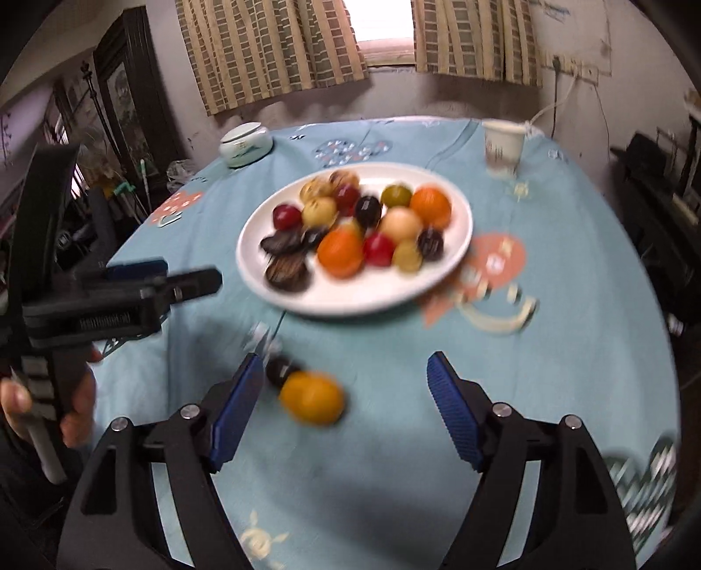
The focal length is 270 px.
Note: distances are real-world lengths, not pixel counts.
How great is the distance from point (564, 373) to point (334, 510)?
193 millimetres

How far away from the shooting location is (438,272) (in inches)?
8.12

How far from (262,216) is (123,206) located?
2770 mm

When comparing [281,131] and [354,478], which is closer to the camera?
[354,478]

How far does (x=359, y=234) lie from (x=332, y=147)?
351 millimetres

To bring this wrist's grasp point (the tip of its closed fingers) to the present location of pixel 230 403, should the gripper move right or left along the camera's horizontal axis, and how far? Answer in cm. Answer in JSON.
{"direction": "left", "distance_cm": 4.0}

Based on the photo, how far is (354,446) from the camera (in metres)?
0.16

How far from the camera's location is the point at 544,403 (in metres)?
0.14

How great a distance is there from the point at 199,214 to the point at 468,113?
40.83 inches

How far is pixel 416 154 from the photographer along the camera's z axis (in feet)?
1.40

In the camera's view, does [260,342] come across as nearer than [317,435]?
No

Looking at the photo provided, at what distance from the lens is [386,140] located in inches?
19.10

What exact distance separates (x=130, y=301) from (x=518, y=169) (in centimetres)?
48.6

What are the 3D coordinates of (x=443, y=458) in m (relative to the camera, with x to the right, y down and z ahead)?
(0.062, 0.111, 0.140)

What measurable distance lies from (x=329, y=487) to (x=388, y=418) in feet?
0.21

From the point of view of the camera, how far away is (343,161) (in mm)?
463

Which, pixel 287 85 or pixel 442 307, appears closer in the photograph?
pixel 442 307

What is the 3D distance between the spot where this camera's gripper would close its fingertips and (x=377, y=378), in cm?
7.1

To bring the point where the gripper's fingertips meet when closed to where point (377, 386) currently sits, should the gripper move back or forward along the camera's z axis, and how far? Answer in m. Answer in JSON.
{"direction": "forward", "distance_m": 0.056}

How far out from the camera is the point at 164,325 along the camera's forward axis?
26.9 centimetres

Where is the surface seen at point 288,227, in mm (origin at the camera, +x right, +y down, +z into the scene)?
(-67, -67, 296)

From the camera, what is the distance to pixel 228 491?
0.469 ft

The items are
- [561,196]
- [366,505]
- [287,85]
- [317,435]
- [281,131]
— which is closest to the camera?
[366,505]

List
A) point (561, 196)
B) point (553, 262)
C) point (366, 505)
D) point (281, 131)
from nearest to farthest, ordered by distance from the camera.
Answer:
point (366, 505) → point (553, 262) → point (561, 196) → point (281, 131)

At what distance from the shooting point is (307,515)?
129mm

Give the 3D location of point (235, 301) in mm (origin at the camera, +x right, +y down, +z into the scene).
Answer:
(-119, 16, 272)

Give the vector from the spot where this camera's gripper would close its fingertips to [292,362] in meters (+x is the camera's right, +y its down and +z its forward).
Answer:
(-0.042, 0.020, 0.064)
